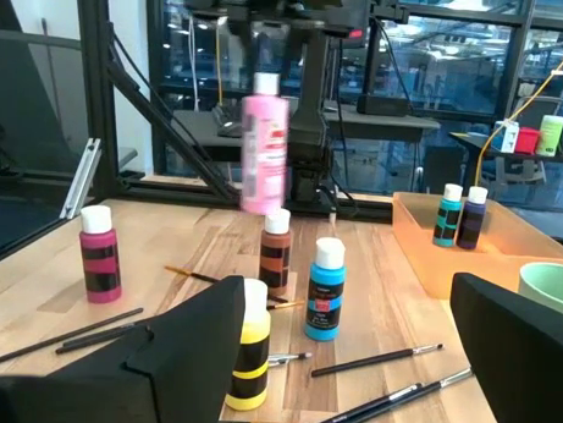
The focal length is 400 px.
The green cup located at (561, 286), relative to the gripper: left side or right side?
right

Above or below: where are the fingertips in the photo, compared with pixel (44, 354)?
above

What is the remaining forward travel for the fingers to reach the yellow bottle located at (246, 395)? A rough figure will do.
about 14 centimetres

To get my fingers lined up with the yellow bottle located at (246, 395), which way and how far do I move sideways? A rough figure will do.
6 centimetres left

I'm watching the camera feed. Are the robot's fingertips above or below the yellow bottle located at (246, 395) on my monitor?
above

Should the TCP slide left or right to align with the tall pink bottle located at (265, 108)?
left

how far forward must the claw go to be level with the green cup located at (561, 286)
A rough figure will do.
about 21 centimetres

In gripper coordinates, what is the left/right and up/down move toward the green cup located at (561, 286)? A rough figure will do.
21 centimetres right, 12 centimetres down

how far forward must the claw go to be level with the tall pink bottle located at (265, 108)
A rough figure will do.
about 36 centimetres

